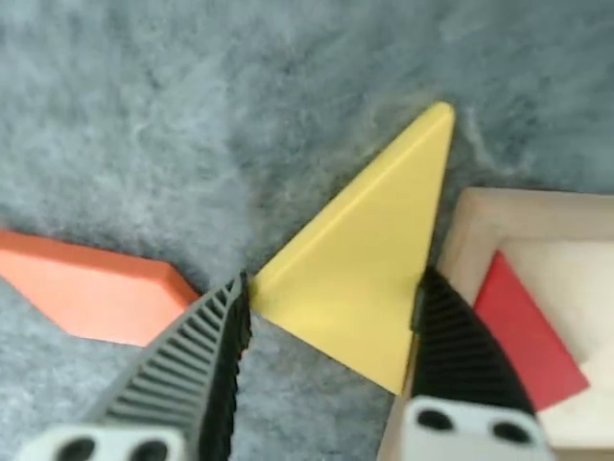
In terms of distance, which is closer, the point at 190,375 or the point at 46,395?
the point at 190,375

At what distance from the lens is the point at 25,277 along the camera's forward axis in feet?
0.349

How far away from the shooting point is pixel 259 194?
101mm

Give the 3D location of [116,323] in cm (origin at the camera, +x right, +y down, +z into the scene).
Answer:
(-5.0, 2.3, 11.6)

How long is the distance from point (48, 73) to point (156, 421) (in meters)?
0.072

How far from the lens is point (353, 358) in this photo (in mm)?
122

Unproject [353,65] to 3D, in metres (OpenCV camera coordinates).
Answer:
(0.009, -0.034, 0.085)

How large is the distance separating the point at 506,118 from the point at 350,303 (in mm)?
56

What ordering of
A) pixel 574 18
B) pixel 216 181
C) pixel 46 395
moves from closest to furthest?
1. pixel 574 18
2. pixel 216 181
3. pixel 46 395

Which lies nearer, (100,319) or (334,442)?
(100,319)

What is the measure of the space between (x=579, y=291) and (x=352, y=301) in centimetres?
6.0

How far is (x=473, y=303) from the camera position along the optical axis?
0.353 ft

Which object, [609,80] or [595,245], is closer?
[609,80]

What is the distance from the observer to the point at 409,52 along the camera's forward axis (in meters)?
0.083

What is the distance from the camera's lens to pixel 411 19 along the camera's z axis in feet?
0.263

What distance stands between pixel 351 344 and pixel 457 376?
0.126 feet

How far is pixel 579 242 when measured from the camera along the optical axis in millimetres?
107

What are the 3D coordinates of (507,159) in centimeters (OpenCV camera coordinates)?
(4.4, -1.7, 9.5)

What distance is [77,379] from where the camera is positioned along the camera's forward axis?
0.140 m

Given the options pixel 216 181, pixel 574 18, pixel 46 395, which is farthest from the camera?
pixel 46 395

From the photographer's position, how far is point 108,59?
3.40 inches

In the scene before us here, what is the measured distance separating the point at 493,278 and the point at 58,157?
0.343ft
